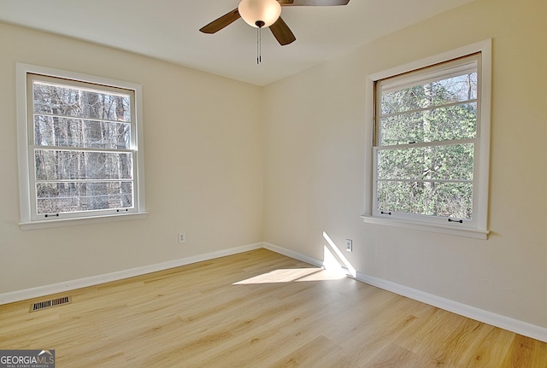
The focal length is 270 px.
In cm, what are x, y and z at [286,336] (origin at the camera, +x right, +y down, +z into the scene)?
(10, 115, 202)

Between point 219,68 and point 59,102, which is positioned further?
point 219,68

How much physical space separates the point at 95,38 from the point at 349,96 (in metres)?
2.79

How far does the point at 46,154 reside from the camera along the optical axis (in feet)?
8.95

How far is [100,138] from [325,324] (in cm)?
300

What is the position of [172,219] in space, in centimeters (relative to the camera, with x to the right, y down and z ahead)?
(-132, 47, 351)

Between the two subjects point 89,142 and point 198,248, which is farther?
point 198,248

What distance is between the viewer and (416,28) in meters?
2.56

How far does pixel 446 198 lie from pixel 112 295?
3362 millimetres

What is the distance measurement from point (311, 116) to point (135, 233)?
265 centimetres

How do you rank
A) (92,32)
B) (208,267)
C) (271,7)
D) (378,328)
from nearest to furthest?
(271,7) < (378,328) < (92,32) < (208,267)

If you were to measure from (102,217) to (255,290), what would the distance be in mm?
1871

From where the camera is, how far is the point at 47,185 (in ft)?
8.98

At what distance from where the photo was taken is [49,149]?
8.95ft

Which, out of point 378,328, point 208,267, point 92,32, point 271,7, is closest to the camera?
point 271,7

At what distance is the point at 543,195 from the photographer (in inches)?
76.6

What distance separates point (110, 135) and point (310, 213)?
263cm

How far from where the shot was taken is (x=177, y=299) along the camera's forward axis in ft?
8.63

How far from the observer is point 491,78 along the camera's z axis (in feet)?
7.04

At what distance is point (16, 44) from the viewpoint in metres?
2.53

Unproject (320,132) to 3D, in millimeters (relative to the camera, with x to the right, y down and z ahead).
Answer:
(601, -662, 3469)

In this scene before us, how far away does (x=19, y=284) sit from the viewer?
2.59 metres

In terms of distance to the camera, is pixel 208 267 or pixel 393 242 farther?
pixel 208 267
